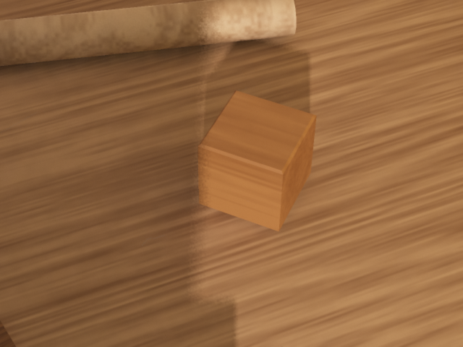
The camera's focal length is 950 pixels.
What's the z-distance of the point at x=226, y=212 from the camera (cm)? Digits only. 46
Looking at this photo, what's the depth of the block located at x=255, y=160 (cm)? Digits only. 43
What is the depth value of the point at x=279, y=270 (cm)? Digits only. 44
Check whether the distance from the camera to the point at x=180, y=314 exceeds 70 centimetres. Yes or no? no
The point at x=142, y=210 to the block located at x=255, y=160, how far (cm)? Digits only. 7
